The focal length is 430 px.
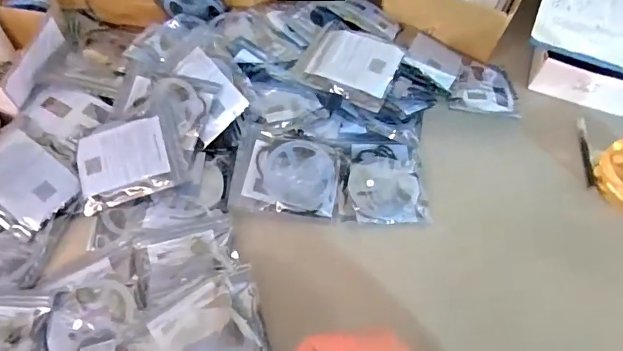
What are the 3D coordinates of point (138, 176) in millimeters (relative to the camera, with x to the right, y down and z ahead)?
(-229, 2, 571)

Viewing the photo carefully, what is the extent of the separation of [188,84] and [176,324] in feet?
1.076

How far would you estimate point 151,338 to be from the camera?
18.80 inches

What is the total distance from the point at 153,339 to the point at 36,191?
0.260 meters

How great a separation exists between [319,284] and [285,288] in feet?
0.139

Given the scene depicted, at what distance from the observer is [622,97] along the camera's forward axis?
0.676 meters

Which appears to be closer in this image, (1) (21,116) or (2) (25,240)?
(2) (25,240)

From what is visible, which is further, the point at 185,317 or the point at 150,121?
the point at 150,121

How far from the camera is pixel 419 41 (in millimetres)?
710

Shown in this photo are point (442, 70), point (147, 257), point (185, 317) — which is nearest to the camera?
point (185, 317)

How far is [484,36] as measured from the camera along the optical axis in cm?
78.6

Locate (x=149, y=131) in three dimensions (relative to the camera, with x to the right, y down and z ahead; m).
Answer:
(-0.222, -0.061, 0.590)

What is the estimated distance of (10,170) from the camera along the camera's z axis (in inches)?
21.97

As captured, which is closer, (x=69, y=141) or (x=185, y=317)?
(x=185, y=317)

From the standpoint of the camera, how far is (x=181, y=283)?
0.524 m

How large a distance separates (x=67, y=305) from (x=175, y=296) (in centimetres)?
13.5

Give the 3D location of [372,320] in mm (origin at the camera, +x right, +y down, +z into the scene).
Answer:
(71, 169, 503)

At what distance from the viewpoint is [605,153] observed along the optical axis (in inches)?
24.43

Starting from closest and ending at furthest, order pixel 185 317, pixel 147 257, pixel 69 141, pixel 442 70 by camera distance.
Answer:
1. pixel 185 317
2. pixel 147 257
3. pixel 69 141
4. pixel 442 70

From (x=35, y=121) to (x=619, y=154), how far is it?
85.0 cm

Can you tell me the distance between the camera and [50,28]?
2.244 ft

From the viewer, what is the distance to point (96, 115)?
2.064 ft

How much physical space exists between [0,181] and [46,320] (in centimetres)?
18.9
